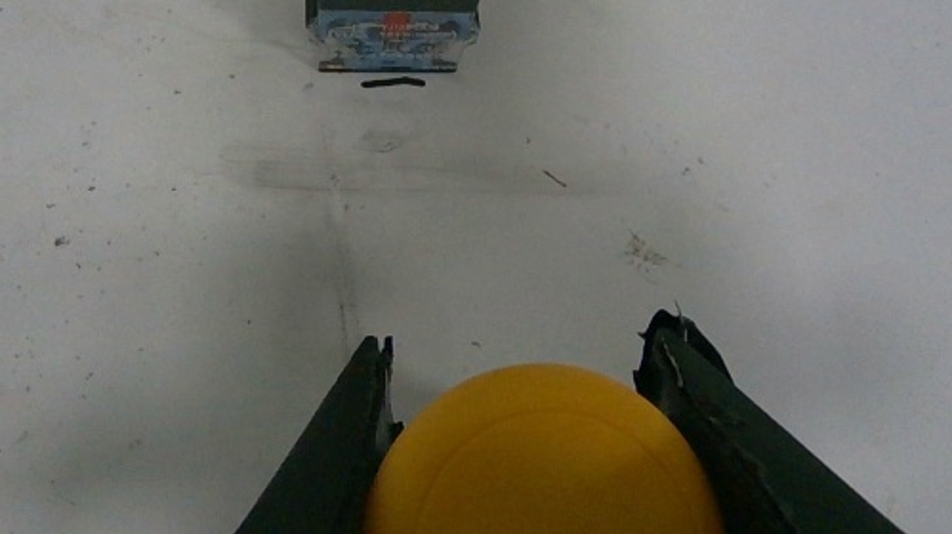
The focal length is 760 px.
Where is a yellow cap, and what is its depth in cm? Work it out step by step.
Position in the image: (542, 496)
Opposite edges: (371, 494), (712, 494)
Size in pixels = 712 - 371 = 341 px
Real size: about 3.5 cm
Depth = focal length * real size / size in pixels = 760 * 3.5 / 341 = 7.8 cm
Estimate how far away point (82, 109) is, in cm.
16.3
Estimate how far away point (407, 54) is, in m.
0.170
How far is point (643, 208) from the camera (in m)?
0.173
